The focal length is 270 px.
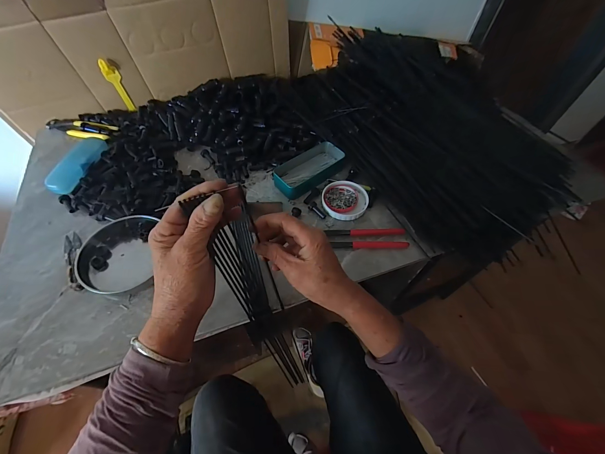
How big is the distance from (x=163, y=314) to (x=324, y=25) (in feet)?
2.571

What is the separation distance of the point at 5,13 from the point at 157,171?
38.7 centimetres

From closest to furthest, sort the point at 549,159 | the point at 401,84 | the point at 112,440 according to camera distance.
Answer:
the point at 112,440 → the point at 549,159 → the point at 401,84

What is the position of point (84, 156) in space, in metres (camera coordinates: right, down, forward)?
(-0.456, -0.148, 0.568)

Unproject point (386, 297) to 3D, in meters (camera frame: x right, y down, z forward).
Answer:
(0.321, 0.268, 1.037)

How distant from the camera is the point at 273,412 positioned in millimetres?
1004

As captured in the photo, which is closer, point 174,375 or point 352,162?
point 174,375

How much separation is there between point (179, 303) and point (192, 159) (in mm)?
445

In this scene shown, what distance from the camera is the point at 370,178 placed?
564 millimetres

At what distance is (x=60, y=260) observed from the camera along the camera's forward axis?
449 millimetres

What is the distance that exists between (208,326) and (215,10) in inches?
25.75

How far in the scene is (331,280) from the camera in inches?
11.43

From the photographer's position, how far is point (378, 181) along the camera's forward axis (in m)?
0.555

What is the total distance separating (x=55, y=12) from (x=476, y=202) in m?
0.852

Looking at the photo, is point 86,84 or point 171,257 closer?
point 171,257

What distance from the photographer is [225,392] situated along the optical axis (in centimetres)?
54.9

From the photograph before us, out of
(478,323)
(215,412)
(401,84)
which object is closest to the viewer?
(215,412)

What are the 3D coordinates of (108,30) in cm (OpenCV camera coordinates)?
(-41.1, -41.5, 57.4)

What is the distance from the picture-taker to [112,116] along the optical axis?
0.679 m

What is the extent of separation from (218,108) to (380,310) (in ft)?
1.972

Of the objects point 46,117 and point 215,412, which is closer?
point 215,412

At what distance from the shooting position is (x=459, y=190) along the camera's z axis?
17.77 inches

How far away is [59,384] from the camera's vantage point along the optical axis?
356mm
